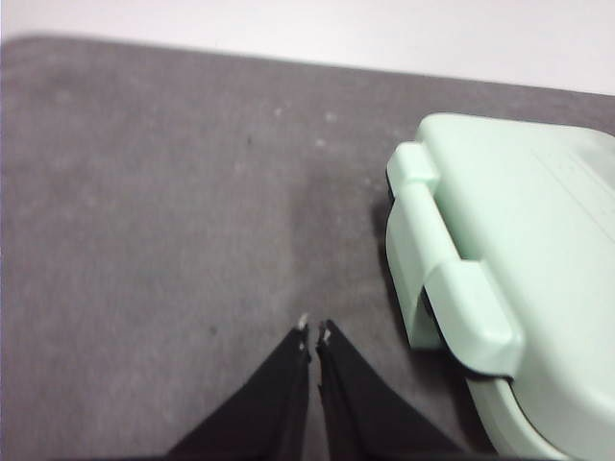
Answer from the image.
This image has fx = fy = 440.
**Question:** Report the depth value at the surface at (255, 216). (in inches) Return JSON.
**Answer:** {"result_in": 13.8}

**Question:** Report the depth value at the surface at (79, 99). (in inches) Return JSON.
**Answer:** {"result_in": 18.8}

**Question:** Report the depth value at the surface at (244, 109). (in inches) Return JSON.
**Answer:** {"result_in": 20.2}

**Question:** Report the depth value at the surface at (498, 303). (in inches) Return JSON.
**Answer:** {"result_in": 7.6}

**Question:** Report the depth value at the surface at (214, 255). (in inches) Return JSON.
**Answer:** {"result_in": 12.1}

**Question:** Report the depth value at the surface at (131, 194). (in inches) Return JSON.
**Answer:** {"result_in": 13.8}

